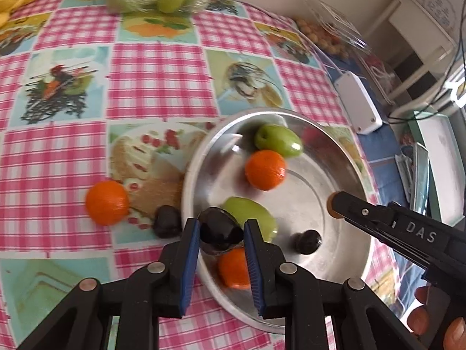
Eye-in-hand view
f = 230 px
Measured across, the orange @ (265, 169) comes to 0.040 m.
Checking the orange @ (265, 169) against the dark fruit @ (166, 225), the farther from the camera turns out to be the orange.
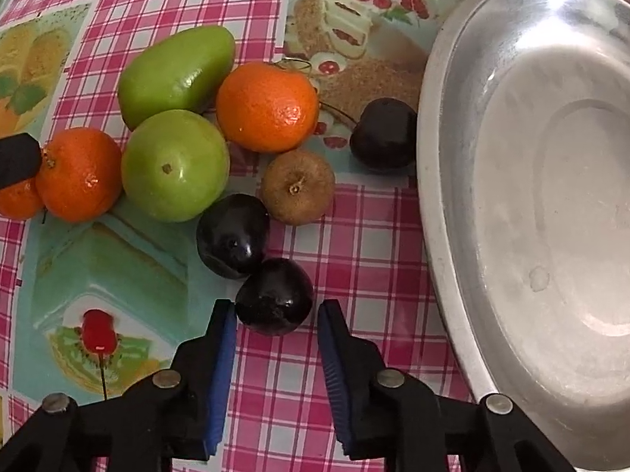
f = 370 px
Measured across, the dark plum @ (233, 228) comes to 0.024 m.
